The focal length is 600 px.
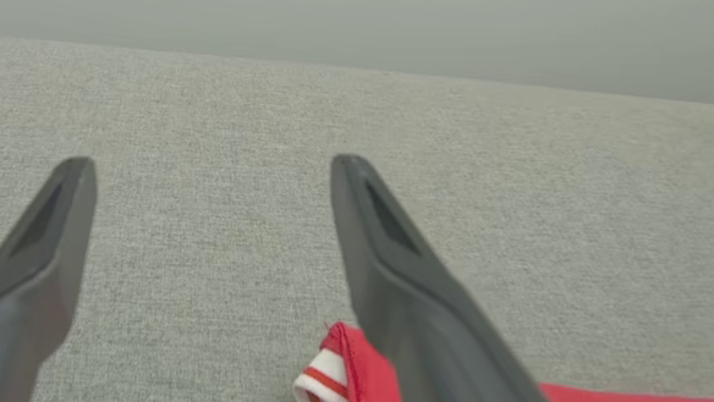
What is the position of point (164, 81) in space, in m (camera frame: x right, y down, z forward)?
(-0.122, -0.078, 0.368)

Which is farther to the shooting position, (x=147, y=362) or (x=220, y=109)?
(x=220, y=109)

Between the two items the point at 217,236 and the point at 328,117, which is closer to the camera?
the point at 217,236

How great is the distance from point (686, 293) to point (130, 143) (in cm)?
28.0

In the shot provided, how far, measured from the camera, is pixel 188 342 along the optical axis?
0.754 ft

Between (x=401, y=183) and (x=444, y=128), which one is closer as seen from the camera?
(x=401, y=183)

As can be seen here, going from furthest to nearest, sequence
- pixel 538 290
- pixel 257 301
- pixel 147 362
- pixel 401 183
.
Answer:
pixel 401 183 → pixel 538 290 → pixel 257 301 → pixel 147 362

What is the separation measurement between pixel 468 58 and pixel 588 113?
0.273 metres

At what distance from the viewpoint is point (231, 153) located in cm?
32.1

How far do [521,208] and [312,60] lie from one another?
404mm

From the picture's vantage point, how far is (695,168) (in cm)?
43.9

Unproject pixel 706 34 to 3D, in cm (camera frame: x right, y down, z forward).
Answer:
(38.0, -18.9, 76.4)

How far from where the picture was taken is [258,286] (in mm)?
258

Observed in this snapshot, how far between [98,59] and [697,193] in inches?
14.96

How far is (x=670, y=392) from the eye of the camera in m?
0.283

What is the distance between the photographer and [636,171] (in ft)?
1.349

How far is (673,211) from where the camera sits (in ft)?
1.263

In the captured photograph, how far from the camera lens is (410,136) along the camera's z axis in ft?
1.255

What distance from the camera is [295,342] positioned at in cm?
24.5

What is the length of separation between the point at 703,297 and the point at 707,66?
558 mm

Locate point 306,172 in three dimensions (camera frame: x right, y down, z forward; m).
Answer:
(-0.027, -0.015, 0.324)

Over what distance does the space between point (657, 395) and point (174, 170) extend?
0.226 metres

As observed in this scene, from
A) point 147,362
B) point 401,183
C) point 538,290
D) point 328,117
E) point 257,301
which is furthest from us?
point 328,117
